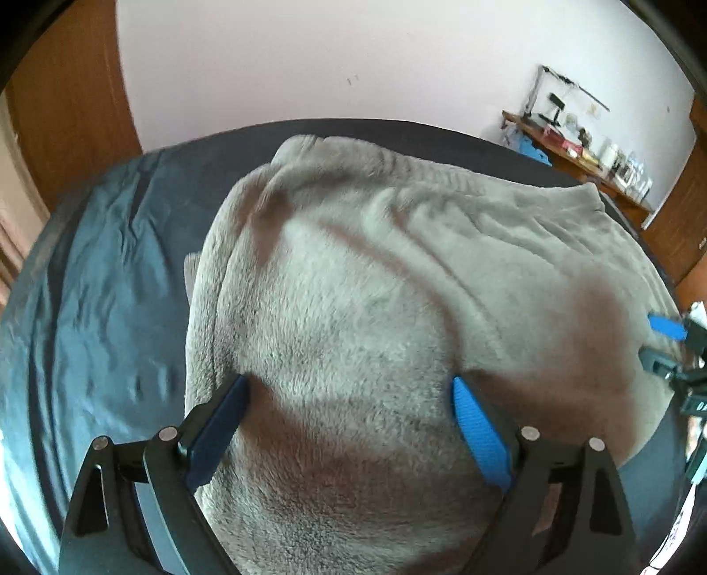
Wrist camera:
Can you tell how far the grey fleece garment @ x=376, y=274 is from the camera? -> Looks like 12.7 cm.
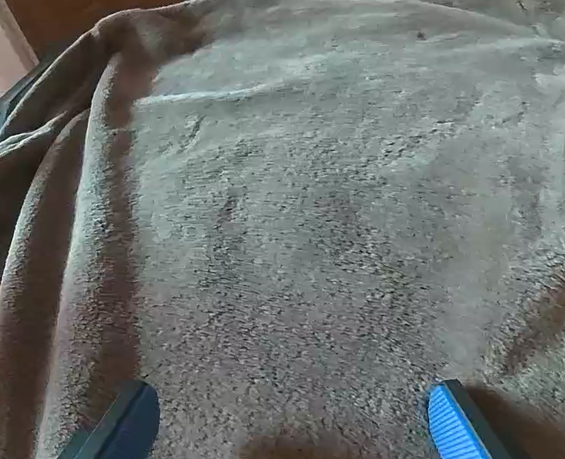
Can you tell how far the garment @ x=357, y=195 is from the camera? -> Looks like 18.1 cm.
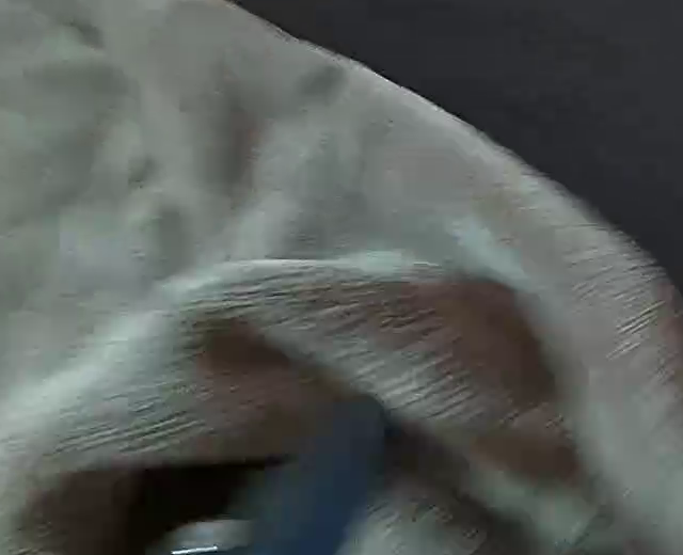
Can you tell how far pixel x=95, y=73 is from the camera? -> Looks like 25.6 cm.
